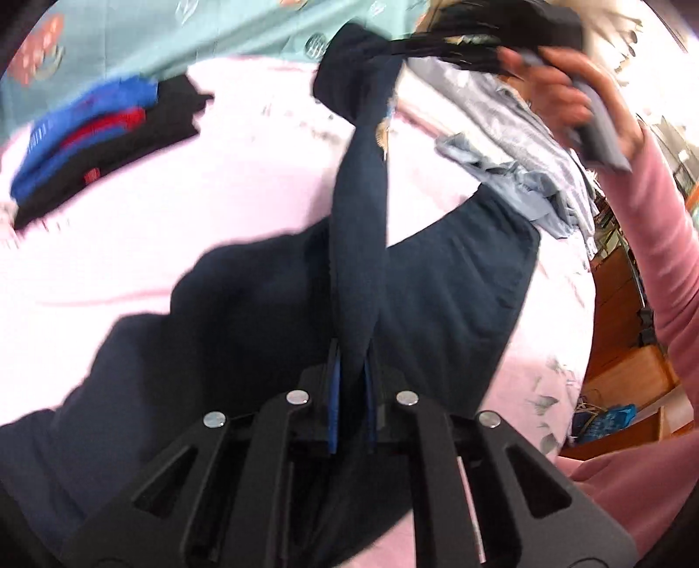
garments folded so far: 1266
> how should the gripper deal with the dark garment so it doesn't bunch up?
grip it gently by an edge, lift it slowly and lay it out flat before folding.
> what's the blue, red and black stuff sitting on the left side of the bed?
it looks like a small stack of folded clothes.
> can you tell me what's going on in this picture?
a gripper is holding part of a dark garment over a bed with a pink cover, while a person in a pink sleeve holds another gripper-like tool that's also lifting the fabric.
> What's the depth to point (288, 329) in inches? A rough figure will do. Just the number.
6
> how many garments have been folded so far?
1266 garments have been folded so far.
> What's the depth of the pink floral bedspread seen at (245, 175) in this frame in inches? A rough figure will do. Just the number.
10
